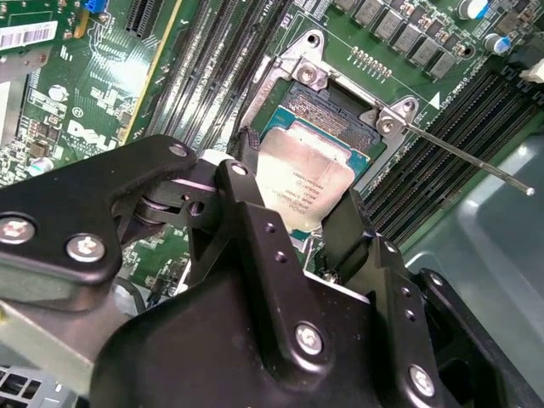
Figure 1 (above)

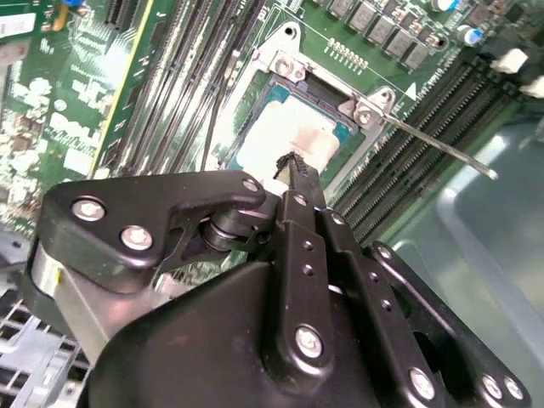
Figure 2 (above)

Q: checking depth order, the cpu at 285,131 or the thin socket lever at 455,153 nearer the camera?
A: the thin socket lever
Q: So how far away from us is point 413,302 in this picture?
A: 0.107 metres
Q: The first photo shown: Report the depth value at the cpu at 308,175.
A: 0.148 metres
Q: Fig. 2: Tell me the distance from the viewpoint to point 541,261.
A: 0.132 metres
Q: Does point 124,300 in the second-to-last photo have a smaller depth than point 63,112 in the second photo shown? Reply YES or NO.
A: NO
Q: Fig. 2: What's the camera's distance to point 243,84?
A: 0.163 metres
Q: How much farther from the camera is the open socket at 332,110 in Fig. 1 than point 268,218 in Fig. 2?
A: 0.047 metres
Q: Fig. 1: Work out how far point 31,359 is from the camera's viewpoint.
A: 0.060 metres
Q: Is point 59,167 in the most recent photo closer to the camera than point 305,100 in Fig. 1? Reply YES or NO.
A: NO
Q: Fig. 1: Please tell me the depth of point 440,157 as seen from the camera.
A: 0.172 metres
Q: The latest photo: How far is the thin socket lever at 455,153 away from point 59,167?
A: 0.199 metres
